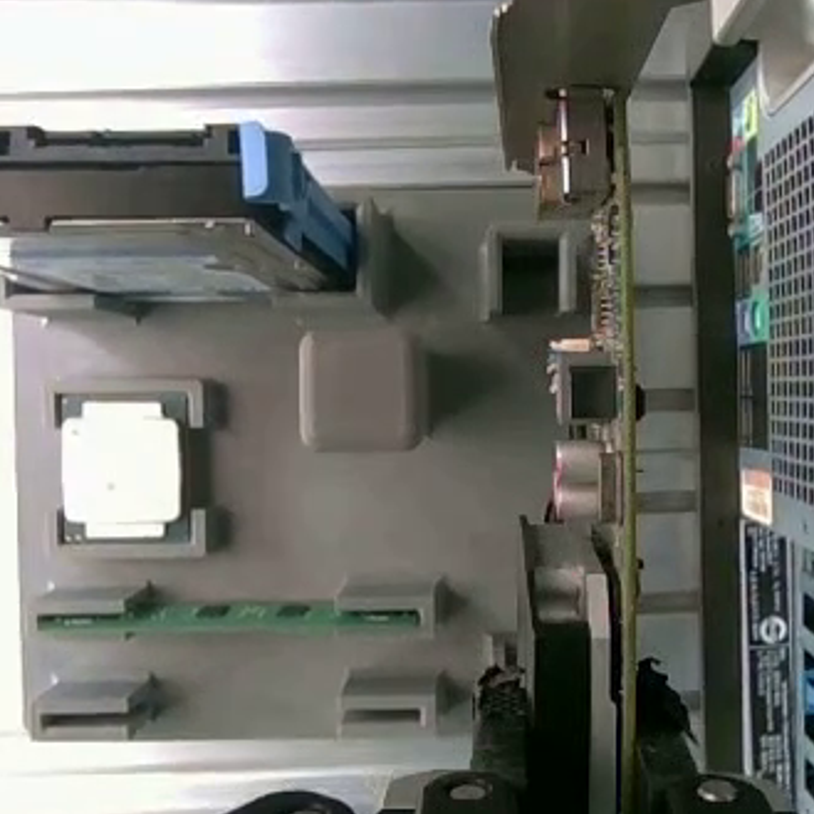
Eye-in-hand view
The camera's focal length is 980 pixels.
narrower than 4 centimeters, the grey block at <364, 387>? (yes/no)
Yes.
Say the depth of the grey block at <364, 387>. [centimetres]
Roughly 23.1 centimeters.
